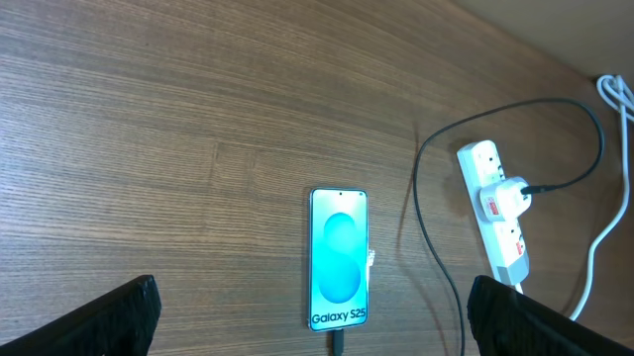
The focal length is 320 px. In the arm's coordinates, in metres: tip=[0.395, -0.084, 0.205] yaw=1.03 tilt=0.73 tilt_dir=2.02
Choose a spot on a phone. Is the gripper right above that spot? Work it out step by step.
Phone: pixel (338, 211)
Going straight down, the gripper lands at: (208, 244)
Gap right in the image ≈ 0.131 m
Gap up in the image ≈ 0.034 m
Image right, in the arm's axes = (cos(yaw), sin(yaw)) = (cos(1.03), sin(1.03)) = (0.515, 0.857)
Image up, in the arm's axes = (-sin(yaw), cos(yaw)) = (-0.857, 0.515)
Move = gap right × image right + gap up × image up = 0.131 × (0.515, 0.857) + 0.034 × (-0.857, 0.515) = (0.038, 0.130) m
Goal = tip + move = (0.395, -0.084) + (0.038, 0.130) = (0.433, 0.046) m
Length of the move = √(0.038² + 0.130²) = 0.135 m
Lined up (within 0.02 m)? 0.135 ≥ 0.02, so no
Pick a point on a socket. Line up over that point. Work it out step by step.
Socket: pixel (478, 157)
Going straight down, the gripper lands at: (208, 244)
Gap right in the image ≈ 0.343 m
Gap up in the image ≈ 0.112 m
Image right, in the arm's axes = (cos(yaw), sin(yaw)) = (cos(1.03), sin(1.03)) = (0.515, 0.857)
Image up, in the arm's axes = (-sin(yaw), cos(yaw)) = (-0.857, 0.515)
Move = gap right × image right + gap up × image up = 0.343 × (0.515, 0.857) + 0.112 × (-0.857, 0.515) = (0.081, 0.352) m
Goal = tip + move = (0.395, -0.084) + (0.081, 0.352) = (0.476, 0.268) m
Length of the move = √(0.081² + 0.352²) = 0.361 m
Lined up before moving (within 0.02 m)? 0.361 ≥ 0.02, so no
